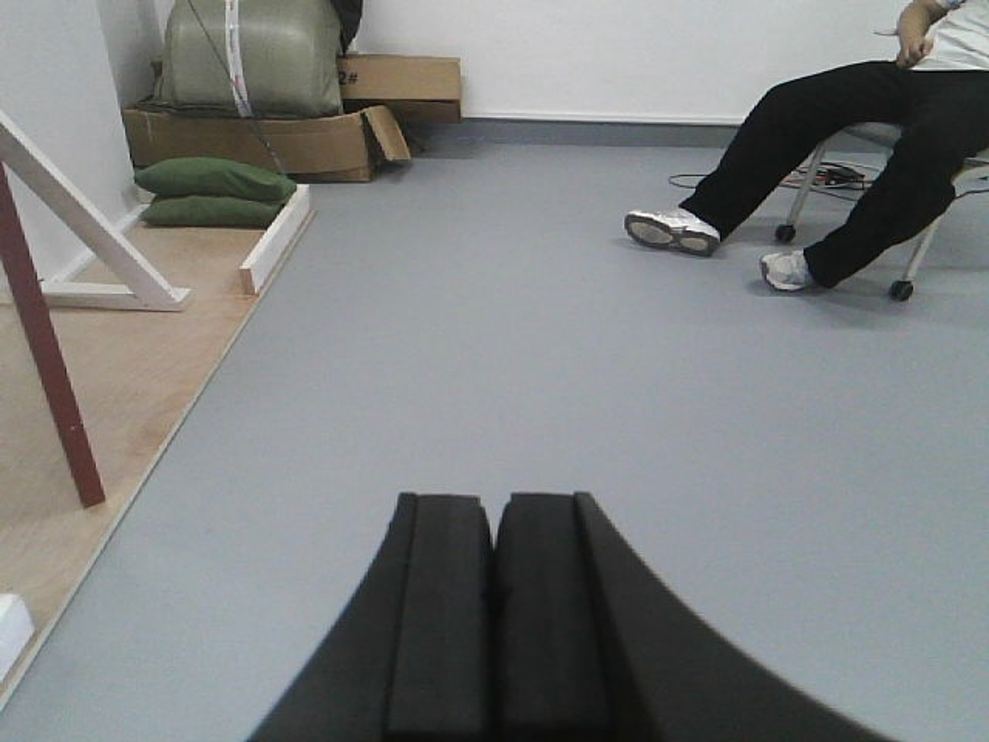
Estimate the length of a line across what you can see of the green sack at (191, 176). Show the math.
Real span ≈ 47.5 cm
Edges: (136, 174), (292, 181)
Span in pixels = sqrt((292 - 136)^2 + (181 - 174)^2) = 156 px
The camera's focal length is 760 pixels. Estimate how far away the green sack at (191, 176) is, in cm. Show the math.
Depth = focal length * real span / span in pixels = 760 * 47.5 / 156 = 231.4 cm
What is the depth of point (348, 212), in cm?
265.5
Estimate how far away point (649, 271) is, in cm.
230.7
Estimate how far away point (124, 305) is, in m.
1.993
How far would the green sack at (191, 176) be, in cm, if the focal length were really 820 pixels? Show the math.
Depth = focal length * real span / span in pixels = 820 * 47.5 / 156 = 249.7 cm
